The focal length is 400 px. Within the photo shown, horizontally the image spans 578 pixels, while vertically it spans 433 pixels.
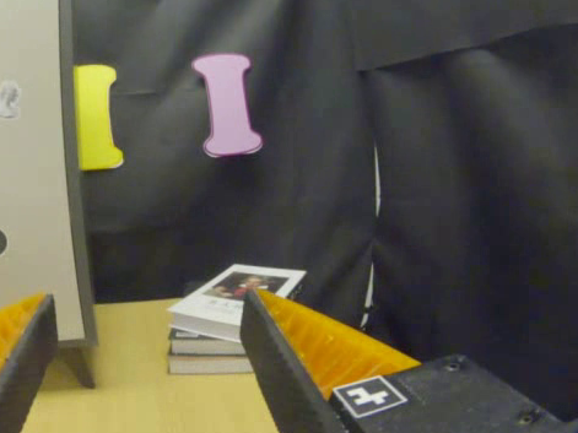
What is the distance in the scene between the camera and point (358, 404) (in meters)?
0.086

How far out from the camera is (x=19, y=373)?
0.300 ft

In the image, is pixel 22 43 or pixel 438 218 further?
pixel 438 218

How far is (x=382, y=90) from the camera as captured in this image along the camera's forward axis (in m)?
1.024

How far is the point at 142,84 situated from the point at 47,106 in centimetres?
54.7

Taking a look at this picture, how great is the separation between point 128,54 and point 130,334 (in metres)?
0.770

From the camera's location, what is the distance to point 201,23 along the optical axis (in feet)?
2.919

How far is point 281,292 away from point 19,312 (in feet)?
2.121

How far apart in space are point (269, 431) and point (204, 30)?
3.337 ft

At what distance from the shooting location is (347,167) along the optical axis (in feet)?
3.631

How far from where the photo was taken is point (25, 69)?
34.5 centimetres

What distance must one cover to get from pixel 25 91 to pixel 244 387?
2.082 feet

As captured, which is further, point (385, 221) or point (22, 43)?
point (385, 221)

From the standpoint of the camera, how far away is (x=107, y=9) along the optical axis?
2.556ft

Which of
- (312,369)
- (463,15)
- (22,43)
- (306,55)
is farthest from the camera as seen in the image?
(306,55)

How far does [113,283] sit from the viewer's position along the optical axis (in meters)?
0.922

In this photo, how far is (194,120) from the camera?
926 mm

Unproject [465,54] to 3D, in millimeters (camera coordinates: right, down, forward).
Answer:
(445, -374, 783)

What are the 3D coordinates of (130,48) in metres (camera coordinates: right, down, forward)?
(-0.379, -0.480, 0.840)

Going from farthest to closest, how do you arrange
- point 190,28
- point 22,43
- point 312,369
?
point 190,28
point 22,43
point 312,369

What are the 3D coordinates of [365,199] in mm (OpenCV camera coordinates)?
(228, -49, 1155)

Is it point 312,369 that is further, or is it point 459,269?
point 459,269

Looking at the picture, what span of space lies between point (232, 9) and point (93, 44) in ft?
1.310
